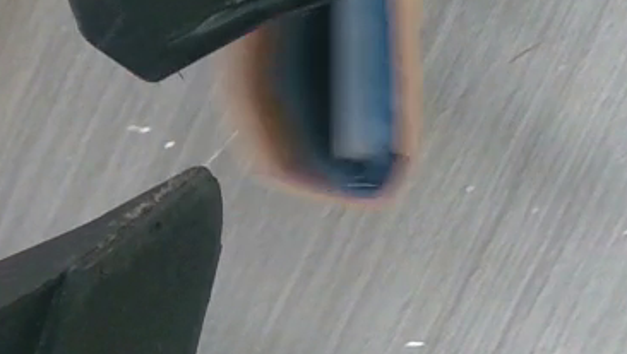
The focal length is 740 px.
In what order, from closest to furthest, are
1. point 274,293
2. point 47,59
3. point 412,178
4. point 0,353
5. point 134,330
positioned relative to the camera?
point 0,353, point 134,330, point 412,178, point 274,293, point 47,59

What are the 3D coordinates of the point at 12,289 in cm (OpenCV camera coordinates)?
(-3.4, 1.3, 9.5)

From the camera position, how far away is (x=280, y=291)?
1.178ft

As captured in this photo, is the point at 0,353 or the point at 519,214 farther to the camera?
the point at 519,214

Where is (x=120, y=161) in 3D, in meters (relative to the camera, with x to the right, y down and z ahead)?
(-0.091, -0.009, 0.378)

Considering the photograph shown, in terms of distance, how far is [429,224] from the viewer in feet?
1.097

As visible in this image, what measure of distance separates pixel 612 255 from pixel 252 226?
0.541 feet

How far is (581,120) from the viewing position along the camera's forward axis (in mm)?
310

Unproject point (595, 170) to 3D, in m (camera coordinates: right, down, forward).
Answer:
(0.123, -0.002, 0.310)

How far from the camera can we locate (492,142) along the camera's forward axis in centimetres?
32.2

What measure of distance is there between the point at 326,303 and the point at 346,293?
11 mm

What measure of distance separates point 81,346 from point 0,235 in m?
0.327

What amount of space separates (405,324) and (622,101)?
13.9cm

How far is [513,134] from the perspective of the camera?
31.9 centimetres

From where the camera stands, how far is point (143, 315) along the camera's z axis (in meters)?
0.117

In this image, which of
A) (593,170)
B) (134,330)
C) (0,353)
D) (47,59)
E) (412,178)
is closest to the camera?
(0,353)

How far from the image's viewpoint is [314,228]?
0.351 meters

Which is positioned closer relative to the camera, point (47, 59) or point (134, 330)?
point (134, 330)

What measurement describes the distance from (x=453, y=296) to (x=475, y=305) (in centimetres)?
1.1

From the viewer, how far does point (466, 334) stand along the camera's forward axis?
1.095 feet

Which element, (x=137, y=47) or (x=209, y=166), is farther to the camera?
(x=209, y=166)

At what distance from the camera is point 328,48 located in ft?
0.551

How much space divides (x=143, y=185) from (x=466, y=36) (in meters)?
0.171
